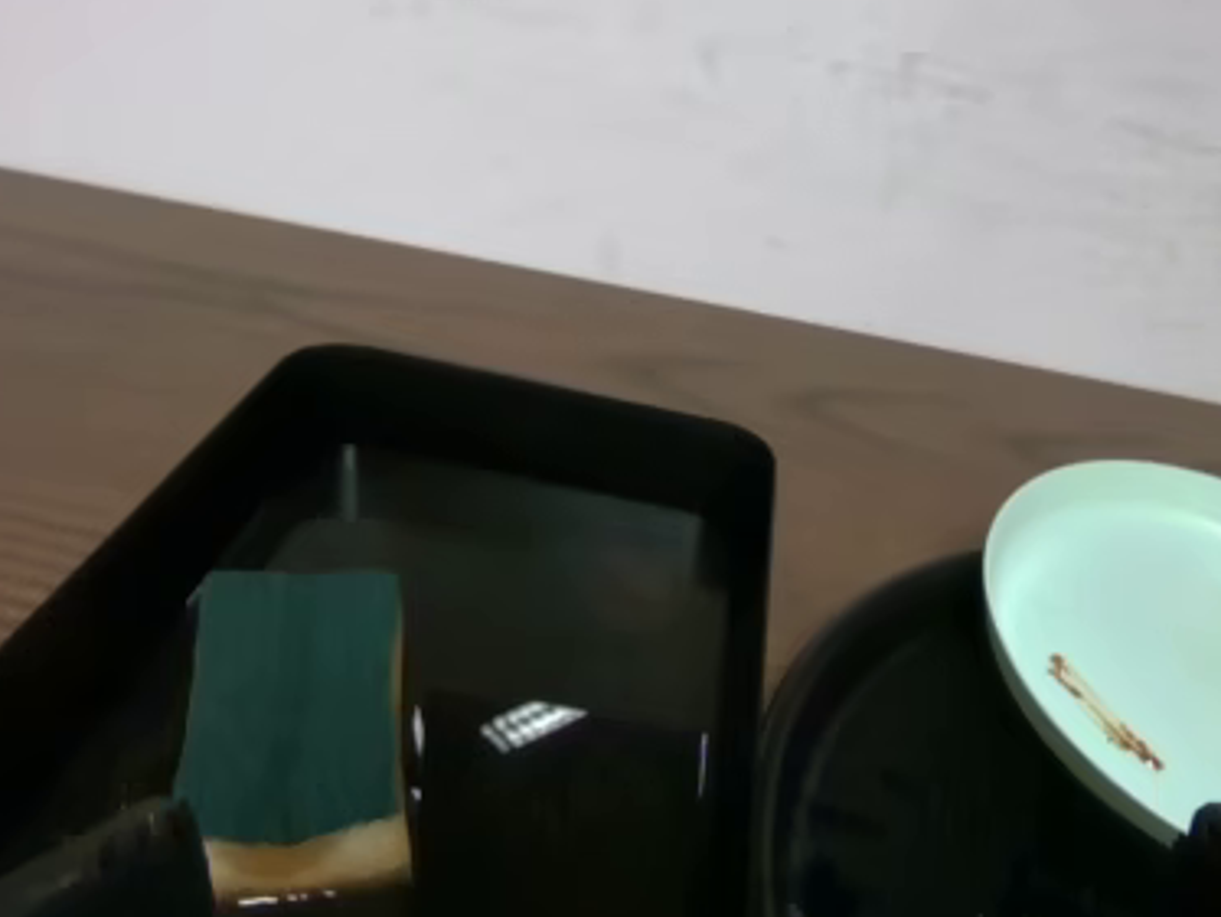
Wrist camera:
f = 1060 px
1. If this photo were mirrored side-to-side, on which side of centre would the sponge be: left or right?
Right
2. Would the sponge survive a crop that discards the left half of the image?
No
